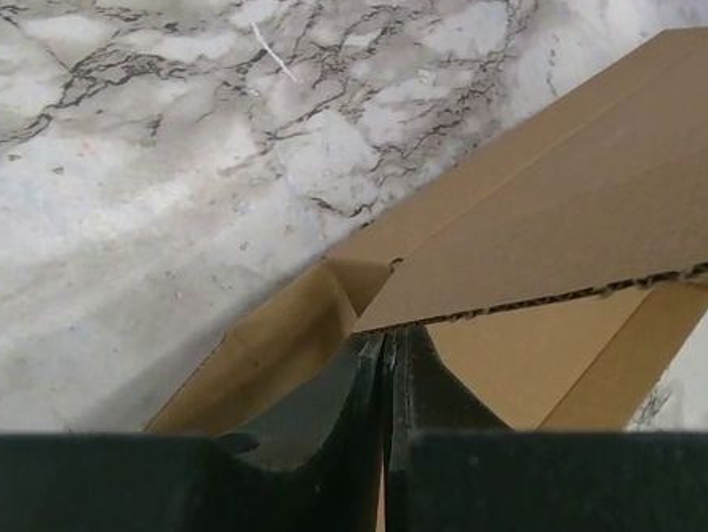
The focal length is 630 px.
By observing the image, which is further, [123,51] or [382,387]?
[123,51]

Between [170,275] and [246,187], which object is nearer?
[170,275]

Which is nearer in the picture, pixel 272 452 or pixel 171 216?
pixel 272 452

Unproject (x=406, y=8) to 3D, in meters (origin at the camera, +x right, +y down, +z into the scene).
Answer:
(0.024, -0.117, 0.281)

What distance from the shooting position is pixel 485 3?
31.9cm

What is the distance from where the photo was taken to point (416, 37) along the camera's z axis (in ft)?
0.924

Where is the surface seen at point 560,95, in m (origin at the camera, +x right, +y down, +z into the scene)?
(0.118, -0.098, 0.345)

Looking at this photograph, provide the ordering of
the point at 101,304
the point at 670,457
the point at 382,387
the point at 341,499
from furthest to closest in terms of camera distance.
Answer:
the point at 101,304 → the point at 382,387 → the point at 341,499 → the point at 670,457

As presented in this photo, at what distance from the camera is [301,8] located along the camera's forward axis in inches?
9.64

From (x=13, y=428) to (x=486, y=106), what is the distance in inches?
9.26

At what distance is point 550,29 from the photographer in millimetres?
353

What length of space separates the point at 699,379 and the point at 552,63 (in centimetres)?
22.0

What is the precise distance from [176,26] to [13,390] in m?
0.122

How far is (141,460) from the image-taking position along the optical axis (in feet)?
0.112

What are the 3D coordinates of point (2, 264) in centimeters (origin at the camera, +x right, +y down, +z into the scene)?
(-9.0, -0.1, 17.1)

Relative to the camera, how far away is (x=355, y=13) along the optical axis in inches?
10.29

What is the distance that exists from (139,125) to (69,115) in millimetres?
20

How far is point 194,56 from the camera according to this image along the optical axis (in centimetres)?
21.4

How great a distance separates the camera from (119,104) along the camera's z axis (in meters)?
0.196

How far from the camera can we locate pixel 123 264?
0.188 meters

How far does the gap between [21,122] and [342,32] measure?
128mm

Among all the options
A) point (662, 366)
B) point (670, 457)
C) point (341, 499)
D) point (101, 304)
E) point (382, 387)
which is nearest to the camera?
point (670, 457)
